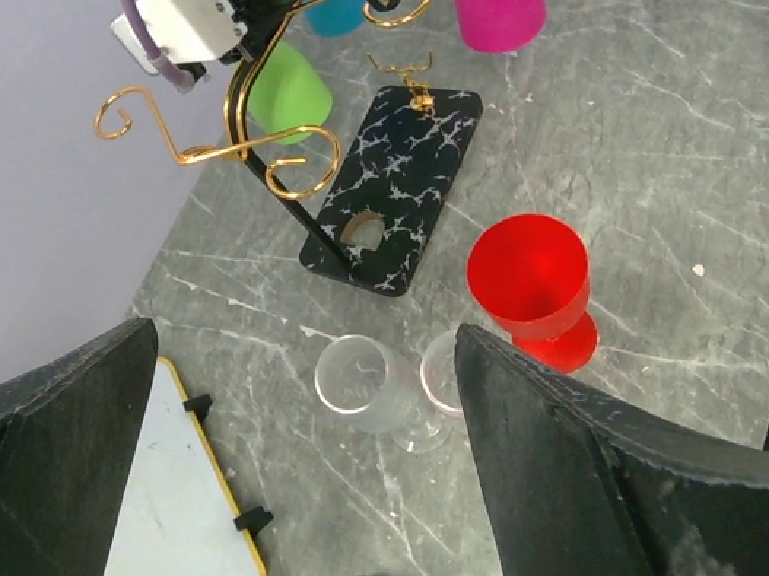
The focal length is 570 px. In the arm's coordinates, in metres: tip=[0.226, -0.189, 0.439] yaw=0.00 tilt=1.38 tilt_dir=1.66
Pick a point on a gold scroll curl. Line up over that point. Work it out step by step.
Gold scroll curl: pixel (238, 92)
Going straight down, the gripper lands at: (530, 495)
Offset right in the picture ≈ -0.137 m
Offset up in the picture ≈ 0.274 m
Picture right, in the arm's axes = (cos(yaw), sin(yaw)) = (cos(0.00), sin(0.00)) = (1.000, 0.000)
Picture up, in the arm's axes = (-sin(yaw), cos(yaw)) = (0.000, 1.000)
Move = offset right * picture right + offset up * picture up = -0.137 * (1.000, 0.000) + 0.274 * (0.000, 1.000) = (-0.137, 0.274) m
Target = tip + move = (0.226, -0.189) + (-0.137, 0.274) = (0.089, 0.085) m
Distance to move = sqrt((-0.137)^2 + 0.274^2) = 0.306 m
Already lined up (within 0.02 m)? 0.306 >= 0.02, so no
